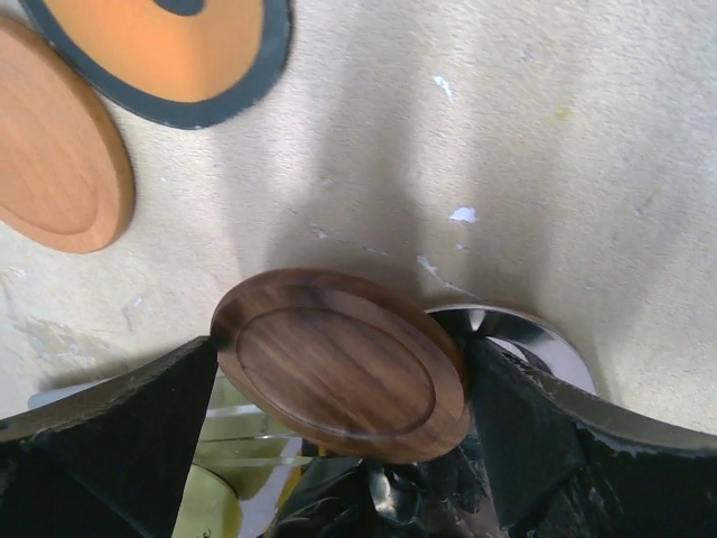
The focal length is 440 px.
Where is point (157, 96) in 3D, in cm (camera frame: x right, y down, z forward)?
(-6.5, -5.5, 13.6)

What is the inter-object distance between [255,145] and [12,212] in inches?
4.91

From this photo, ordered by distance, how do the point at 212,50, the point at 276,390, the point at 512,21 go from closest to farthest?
the point at 512,21 < the point at 212,50 < the point at 276,390

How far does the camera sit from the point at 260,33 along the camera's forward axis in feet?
0.38

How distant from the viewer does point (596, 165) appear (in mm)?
111

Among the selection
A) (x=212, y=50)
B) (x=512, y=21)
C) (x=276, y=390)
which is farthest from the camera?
(x=276, y=390)

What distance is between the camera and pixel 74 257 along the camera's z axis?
7.78 inches

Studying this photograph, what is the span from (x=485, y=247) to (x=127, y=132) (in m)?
0.13

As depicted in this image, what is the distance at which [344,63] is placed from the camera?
0.11 meters

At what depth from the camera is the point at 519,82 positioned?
0.345ft

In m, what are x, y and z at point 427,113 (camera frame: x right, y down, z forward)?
(0.017, -0.042, 0.116)

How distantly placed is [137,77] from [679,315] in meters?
0.18

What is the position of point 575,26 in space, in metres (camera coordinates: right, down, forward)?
(0.047, -0.055, 0.096)

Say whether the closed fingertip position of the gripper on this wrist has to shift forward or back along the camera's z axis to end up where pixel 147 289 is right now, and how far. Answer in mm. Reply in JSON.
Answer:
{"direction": "forward", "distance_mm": 46}

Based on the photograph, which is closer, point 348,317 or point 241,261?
point 348,317

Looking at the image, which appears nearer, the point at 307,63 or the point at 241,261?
the point at 307,63

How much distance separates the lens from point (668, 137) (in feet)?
0.34

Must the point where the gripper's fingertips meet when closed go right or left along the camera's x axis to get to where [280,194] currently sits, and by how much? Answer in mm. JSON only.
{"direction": "left", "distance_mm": 19}

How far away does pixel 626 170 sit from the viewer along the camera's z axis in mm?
109

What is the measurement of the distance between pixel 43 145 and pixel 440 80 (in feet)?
0.47

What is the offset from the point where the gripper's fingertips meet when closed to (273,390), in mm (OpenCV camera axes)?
(-24, 17, 8)

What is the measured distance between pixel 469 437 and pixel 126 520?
0.13 metres

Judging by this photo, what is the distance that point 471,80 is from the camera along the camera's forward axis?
0.11 meters

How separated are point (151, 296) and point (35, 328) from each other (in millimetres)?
108

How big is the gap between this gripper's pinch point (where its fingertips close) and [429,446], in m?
0.05

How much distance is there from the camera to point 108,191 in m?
0.16

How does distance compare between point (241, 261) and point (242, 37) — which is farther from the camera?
point (241, 261)
